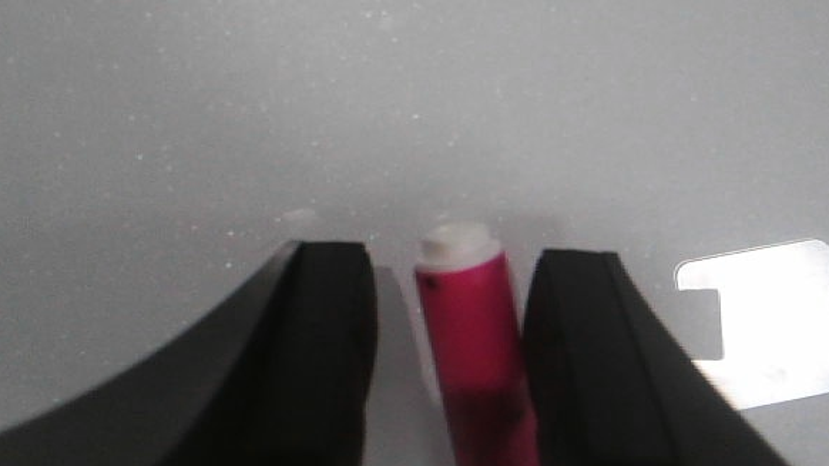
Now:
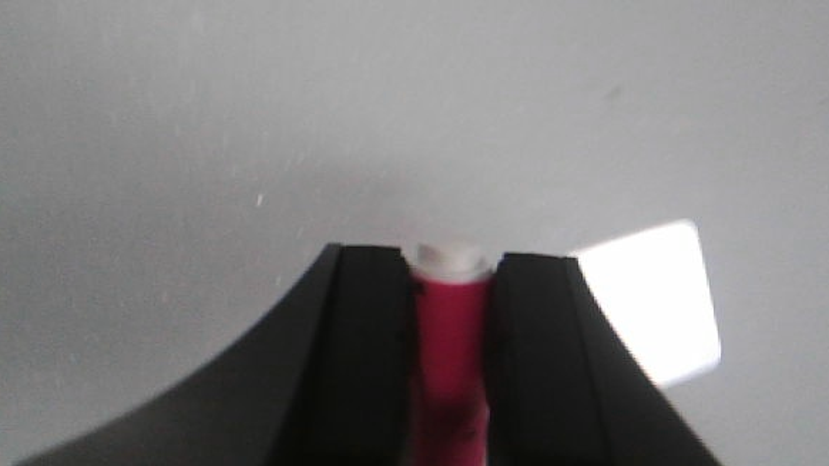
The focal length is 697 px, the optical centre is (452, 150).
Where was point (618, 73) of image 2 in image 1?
out of view
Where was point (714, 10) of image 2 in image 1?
out of view
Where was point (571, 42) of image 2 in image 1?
out of view
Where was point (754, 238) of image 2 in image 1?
out of view
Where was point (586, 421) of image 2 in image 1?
on the gripper
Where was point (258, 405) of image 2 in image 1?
on the gripper
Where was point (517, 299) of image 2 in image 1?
on the gripper
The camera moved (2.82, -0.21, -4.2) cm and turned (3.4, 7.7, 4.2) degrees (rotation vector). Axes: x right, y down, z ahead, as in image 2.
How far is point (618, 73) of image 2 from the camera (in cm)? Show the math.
Match in image 1: out of view, so can't triangulate
Depth by eye ≈ 15.9 cm
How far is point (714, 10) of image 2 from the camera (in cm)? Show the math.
Match in image 1: out of view, so can't triangulate
Depth by eye ≈ 16.2 cm
